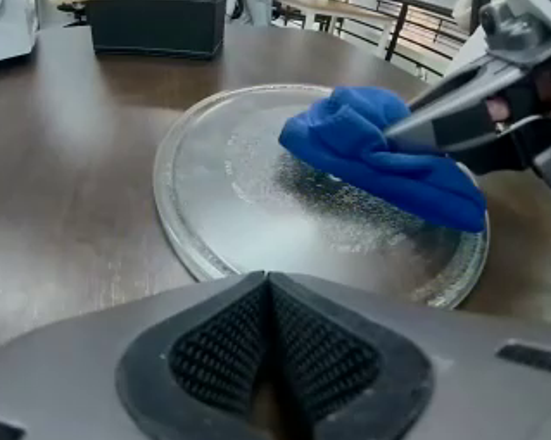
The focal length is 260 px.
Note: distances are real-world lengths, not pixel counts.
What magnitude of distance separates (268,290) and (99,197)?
4.74 inches

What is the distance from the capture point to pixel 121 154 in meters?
0.175

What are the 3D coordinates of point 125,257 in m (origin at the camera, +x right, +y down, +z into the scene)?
(-0.078, 0.023, 0.129)

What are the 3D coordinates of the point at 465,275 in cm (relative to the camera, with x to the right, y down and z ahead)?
(11.4, 3.9, 14.5)

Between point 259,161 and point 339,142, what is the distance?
0.061 meters

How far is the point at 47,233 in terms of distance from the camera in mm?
125

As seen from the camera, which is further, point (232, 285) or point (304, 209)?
point (304, 209)

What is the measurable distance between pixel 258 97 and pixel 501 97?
0.688 ft

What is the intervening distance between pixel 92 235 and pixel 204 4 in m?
0.332

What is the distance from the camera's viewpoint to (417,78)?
0.437 metres

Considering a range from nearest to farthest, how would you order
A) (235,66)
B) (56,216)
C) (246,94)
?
(56,216), (246,94), (235,66)

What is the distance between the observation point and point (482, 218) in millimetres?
145

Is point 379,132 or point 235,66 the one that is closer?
point 379,132

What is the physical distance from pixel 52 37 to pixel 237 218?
594 mm

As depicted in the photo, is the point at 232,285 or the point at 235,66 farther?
the point at 235,66

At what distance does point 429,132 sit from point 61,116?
30.8 centimetres

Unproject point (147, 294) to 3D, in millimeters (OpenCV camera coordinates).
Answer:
(-60, 38, 121)

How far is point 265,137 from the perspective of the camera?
0.675ft

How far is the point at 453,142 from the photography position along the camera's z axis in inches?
5.37

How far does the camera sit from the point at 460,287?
0.460 feet

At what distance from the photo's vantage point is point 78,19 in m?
2.450

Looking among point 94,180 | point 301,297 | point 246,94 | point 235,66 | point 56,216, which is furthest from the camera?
point 235,66

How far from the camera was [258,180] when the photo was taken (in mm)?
175
